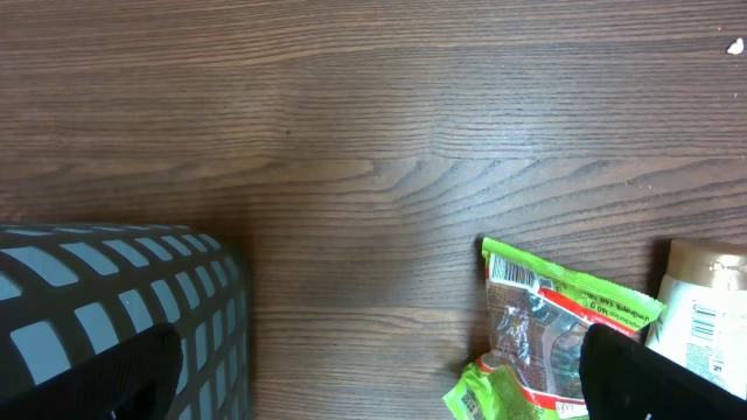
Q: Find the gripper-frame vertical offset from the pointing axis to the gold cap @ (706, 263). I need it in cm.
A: Down: 8 centimetres
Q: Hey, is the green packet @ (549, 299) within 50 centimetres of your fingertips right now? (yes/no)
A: Yes
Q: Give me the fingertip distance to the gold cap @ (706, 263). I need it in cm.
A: About 29 centimetres
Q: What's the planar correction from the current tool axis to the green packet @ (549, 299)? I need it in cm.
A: Right: 13 centimetres / down: 11 centimetres
